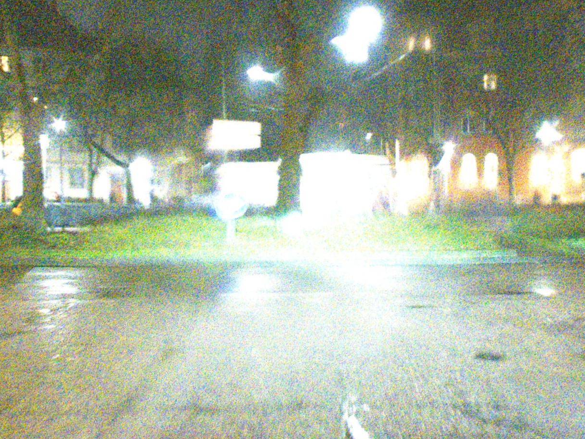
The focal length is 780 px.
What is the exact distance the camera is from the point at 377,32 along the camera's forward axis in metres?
22.5

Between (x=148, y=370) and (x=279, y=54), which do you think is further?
(x=279, y=54)

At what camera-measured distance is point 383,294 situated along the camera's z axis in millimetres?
11358

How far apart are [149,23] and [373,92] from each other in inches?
249

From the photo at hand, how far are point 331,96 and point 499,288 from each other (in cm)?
1269

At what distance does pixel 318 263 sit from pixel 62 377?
1062 centimetres

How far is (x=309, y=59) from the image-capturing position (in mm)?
19316

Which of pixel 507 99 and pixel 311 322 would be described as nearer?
pixel 311 322

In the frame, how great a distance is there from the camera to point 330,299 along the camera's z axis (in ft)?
36.5

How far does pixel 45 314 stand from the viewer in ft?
33.2

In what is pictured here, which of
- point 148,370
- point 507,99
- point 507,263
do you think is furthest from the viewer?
point 507,99

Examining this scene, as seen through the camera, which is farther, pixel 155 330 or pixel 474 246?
pixel 474 246

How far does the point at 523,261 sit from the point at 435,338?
385 inches

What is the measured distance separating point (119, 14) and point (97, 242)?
271 inches

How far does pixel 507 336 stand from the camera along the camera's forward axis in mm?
8299

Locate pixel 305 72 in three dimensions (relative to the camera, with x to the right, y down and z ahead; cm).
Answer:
(31, -351, 1933)

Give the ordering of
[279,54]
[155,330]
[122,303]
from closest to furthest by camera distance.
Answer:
[155,330]
[122,303]
[279,54]

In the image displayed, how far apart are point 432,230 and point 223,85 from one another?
18.8 ft

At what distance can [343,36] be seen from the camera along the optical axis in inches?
815

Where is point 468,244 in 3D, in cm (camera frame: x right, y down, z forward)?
(406, 54, 1777)

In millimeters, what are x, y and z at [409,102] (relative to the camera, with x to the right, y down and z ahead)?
(3177, -2999, 20823)

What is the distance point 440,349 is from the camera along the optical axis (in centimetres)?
763

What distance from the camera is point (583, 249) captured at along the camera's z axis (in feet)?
59.6
